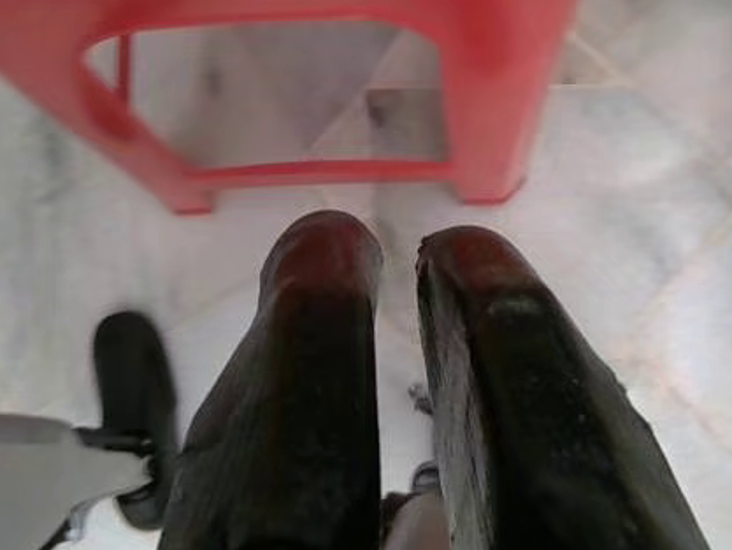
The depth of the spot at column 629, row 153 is 609 millimeters.
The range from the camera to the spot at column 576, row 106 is 614 millimeters.
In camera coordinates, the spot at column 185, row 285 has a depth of 638 millimeters.
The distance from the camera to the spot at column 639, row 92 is 616 millimeters.
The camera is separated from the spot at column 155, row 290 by 641 millimeters.
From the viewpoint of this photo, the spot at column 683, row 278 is 599 millimeters away.
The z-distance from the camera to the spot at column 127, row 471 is 565 millimeters.
